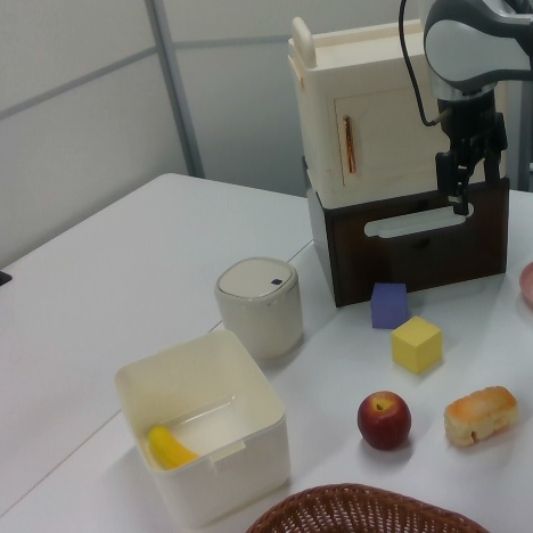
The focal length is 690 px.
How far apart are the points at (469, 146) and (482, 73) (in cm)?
21.4
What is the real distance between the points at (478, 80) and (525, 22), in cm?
8.2
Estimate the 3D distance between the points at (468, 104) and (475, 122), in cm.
2.7
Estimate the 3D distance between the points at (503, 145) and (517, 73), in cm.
30.9
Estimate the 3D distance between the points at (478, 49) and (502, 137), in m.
0.31
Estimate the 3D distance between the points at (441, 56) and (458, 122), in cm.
17.9
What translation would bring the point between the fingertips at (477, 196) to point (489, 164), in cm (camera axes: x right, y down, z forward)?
1.9, -4.8, 1.1
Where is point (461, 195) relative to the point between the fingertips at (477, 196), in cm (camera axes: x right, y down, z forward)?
-3.1, 0.3, -5.1
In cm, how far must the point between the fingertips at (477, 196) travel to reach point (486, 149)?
7.1
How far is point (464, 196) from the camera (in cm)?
96.3
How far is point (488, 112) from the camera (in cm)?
91.1
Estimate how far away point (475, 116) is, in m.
0.91
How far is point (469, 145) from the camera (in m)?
0.94
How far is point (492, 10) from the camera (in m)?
0.72
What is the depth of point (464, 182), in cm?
95.0
